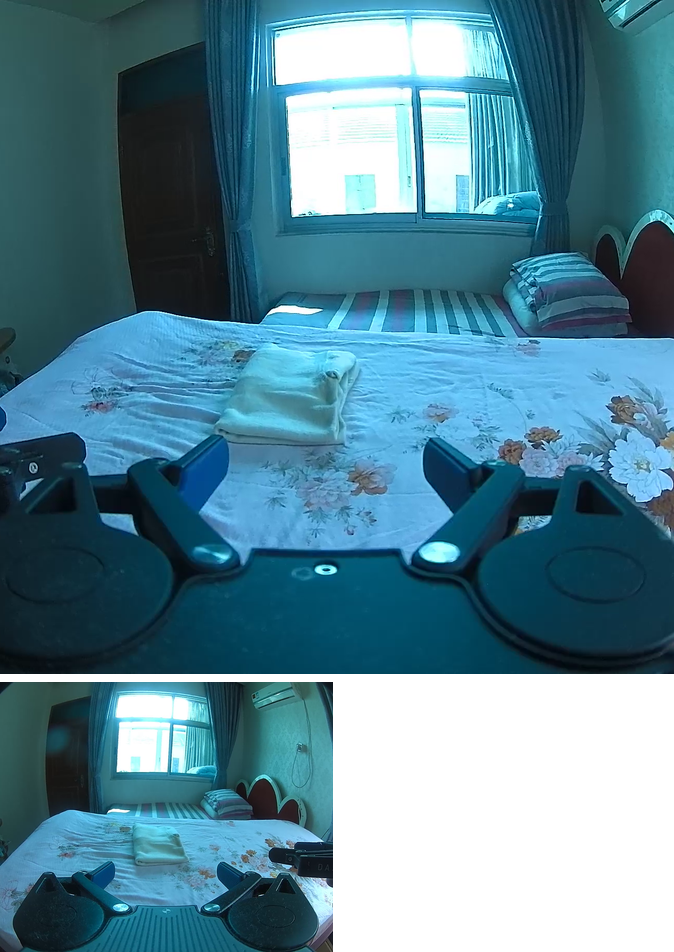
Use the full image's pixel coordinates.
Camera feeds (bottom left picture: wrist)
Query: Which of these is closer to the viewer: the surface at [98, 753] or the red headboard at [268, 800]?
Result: The red headboard at [268, 800]
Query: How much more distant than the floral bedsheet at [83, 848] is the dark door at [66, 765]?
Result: About 1.41 m
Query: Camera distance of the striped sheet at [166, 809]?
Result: About 2.11 m
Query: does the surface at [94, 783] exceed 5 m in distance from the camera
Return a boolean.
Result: False
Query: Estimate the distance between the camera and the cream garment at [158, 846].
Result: About 0.58 m
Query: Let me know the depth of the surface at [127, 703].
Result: About 1.84 m
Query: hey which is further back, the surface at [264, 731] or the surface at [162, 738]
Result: The surface at [162, 738]
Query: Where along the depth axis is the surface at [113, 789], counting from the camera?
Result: About 2.24 m
